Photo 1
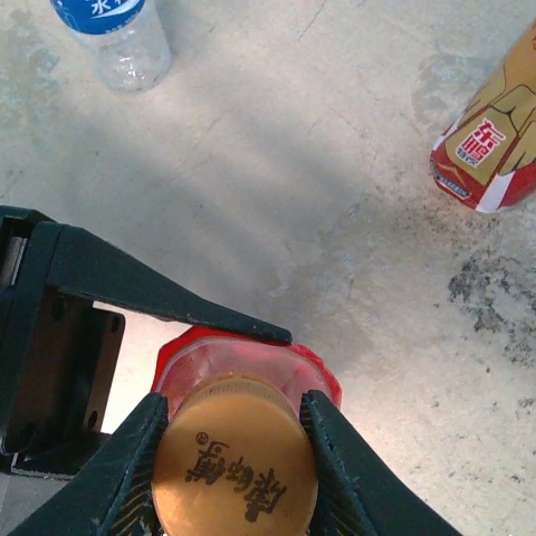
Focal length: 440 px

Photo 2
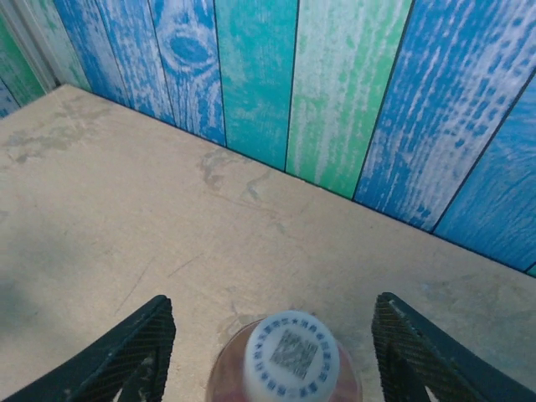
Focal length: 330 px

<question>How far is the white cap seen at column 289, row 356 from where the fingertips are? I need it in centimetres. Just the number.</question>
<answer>1.9</answer>
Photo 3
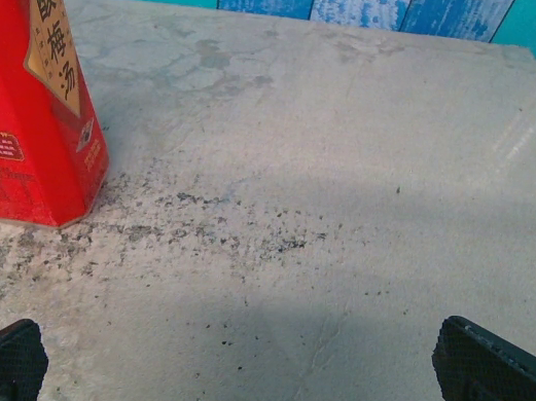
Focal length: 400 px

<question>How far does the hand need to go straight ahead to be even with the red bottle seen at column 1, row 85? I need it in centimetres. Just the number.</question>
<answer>8.0</answer>
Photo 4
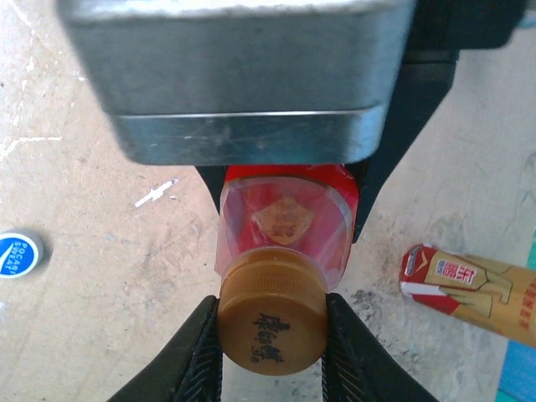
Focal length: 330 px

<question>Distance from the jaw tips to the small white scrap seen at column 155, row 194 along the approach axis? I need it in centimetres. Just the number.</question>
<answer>15.6</answer>
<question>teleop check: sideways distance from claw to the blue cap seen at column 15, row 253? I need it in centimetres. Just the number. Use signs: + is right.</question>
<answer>-16.3</answer>
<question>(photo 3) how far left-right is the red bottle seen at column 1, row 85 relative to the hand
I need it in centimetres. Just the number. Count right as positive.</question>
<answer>-8.8</answer>
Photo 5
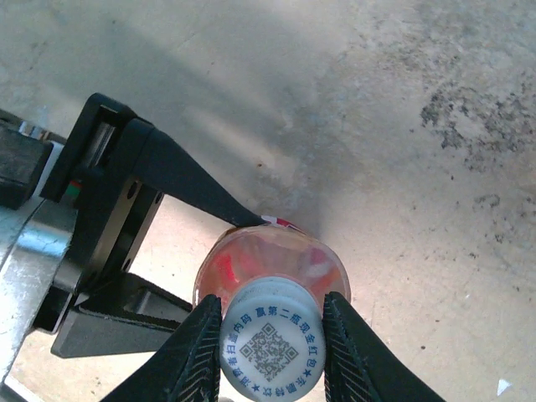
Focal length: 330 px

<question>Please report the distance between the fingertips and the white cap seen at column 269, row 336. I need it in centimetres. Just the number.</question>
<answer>1.0</answer>
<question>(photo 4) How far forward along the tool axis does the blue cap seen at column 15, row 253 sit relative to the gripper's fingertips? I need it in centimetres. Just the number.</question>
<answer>9.5</answer>
